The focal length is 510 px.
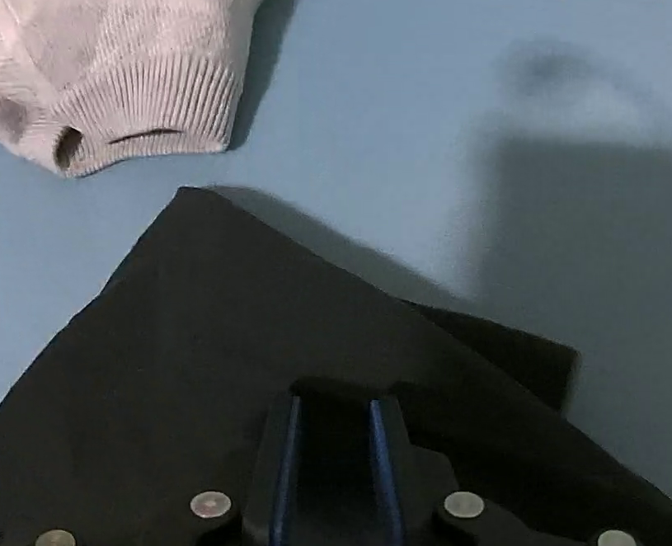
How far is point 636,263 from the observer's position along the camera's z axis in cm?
16.8

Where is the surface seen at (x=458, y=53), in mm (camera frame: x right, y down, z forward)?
(57, -102, 217)

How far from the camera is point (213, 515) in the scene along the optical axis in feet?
0.244

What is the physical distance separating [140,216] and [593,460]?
195mm

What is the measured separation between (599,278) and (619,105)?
8.7 centimetres

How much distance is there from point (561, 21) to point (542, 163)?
9.2cm

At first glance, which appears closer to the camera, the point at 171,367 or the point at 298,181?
the point at 171,367

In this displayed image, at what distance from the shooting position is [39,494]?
147mm

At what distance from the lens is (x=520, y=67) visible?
0.209 meters

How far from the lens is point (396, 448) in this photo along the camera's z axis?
0.101 metres

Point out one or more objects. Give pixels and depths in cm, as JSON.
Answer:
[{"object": "black garment", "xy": [175, 342], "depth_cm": 15.9}]

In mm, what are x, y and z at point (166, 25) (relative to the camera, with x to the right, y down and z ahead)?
(-77, -113, 205)

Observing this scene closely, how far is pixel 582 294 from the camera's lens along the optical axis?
168mm

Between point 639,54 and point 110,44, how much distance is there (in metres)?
0.256

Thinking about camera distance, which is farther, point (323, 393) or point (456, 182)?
point (456, 182)

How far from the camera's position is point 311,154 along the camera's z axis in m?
0.207

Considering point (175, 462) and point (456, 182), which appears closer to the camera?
point (175, 462)

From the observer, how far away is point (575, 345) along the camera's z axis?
0.162 metres
